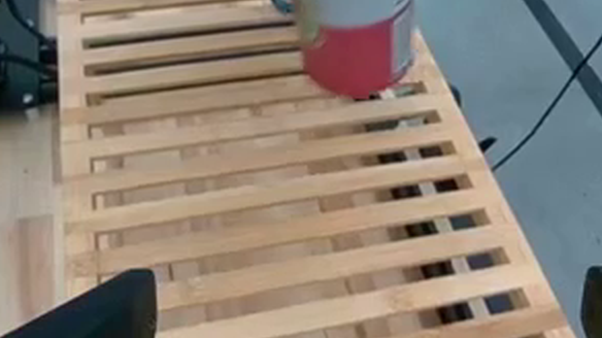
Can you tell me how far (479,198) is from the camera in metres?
0.400

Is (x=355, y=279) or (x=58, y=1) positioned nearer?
(x=355, y=279)

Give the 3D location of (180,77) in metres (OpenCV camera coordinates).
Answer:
(-0.080, -0.061, 0.446)

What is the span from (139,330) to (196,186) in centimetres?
34.7

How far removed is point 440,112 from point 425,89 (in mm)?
23

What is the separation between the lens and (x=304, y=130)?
42.4 centimetres

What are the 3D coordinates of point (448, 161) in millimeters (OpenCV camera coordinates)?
(92, -4, 416)

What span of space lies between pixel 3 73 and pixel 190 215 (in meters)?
0.350

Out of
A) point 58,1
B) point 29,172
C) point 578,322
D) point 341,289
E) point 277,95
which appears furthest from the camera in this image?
point 578,322

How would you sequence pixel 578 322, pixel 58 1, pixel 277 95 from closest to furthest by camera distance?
1. pixel 277 95
2. pixel 58 1
3. pixel 578 322

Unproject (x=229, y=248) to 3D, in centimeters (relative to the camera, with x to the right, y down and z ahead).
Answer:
(-3.8, 4.3, 36.3)

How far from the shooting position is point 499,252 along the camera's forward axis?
1.246 ft

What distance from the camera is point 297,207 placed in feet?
1.434

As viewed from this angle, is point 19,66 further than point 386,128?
Yes

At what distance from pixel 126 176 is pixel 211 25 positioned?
0.470 feet

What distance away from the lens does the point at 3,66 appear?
623 millimetres

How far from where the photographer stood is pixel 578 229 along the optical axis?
5.348 ft

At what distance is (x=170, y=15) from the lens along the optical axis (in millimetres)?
484

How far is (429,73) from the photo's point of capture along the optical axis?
0.464 m

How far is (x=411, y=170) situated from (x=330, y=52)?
0.312ft

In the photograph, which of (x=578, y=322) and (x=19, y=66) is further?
(x=578, y=322)

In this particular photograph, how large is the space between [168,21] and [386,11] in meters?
0.195

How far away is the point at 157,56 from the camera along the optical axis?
0.456m
